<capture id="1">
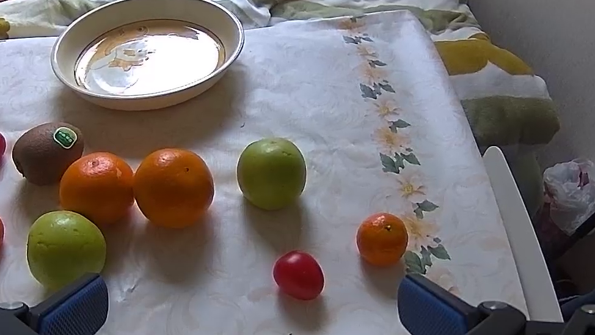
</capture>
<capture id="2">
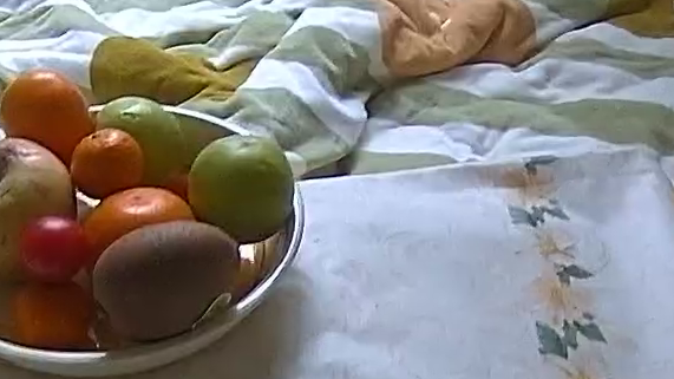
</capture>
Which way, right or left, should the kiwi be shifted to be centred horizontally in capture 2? Right
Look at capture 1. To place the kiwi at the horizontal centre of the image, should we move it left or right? Right
